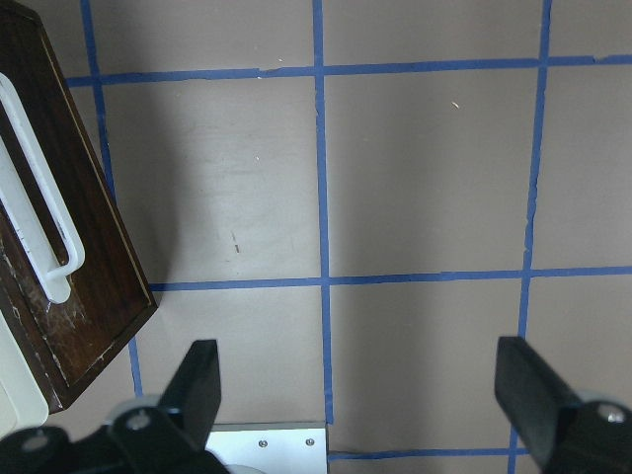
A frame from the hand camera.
How far forward along the gripper's axis does the handle @ (x=51, y=274) sit relative to the gripper's fingertips? I need it in millimeters. Tell me briefly.
190 millimetres along the approach axis.
Which way to the handle @ (x=51, y=274) from the tool tip, left or right? Tell me briefly.
The handle @ (x=51, y=274)? left.
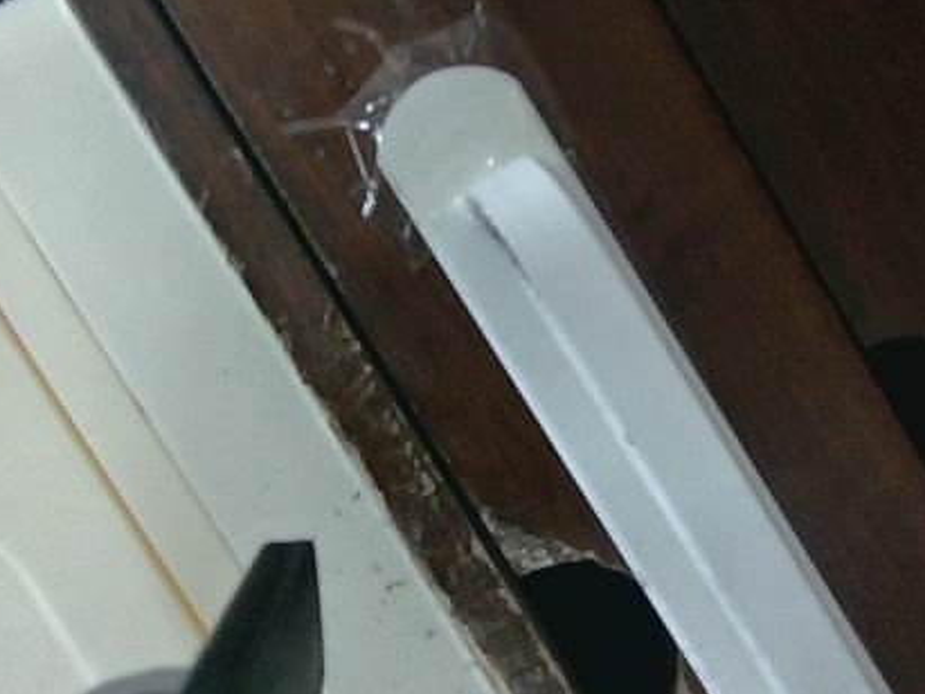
How far forward along the gripper's axis does the white bar @ (x=491, y=194) sit relative to the gripper's fingertips? I need it in millimeters. Tell me briefly.
18 millimetres along the approach axis.
Which way to the white bar @ (x=491, y=194) from the tool tip, left or right? Tell me briefly.
The white bar @ (x=491, y=194)? left.
